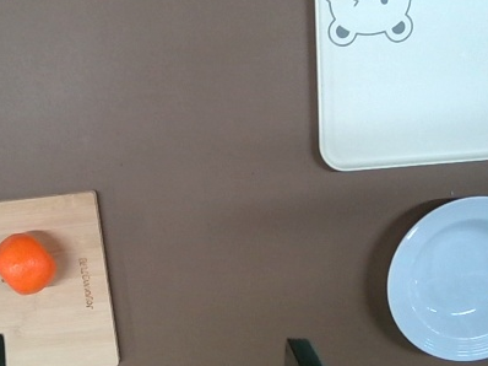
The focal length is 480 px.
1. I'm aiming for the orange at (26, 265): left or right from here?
I'd say left.
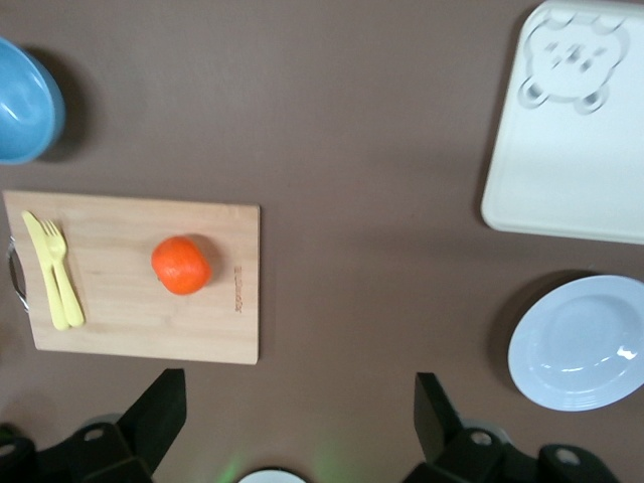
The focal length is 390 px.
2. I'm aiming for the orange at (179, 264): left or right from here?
I'd say left.
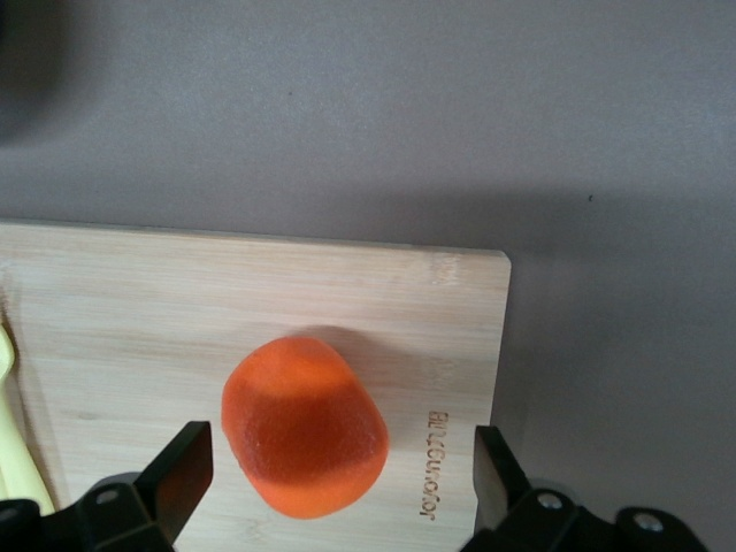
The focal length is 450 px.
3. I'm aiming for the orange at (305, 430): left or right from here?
I'd say left.
